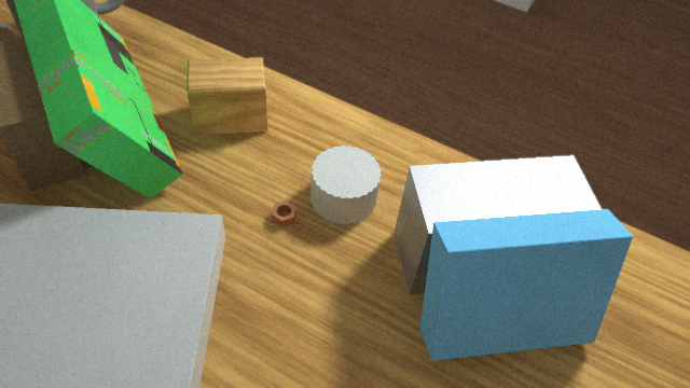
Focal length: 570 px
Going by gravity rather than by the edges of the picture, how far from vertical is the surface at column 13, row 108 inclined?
90°
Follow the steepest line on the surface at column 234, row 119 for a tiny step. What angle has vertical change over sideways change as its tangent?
90°
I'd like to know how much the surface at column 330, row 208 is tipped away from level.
89°
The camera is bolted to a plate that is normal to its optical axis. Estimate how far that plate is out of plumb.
51°
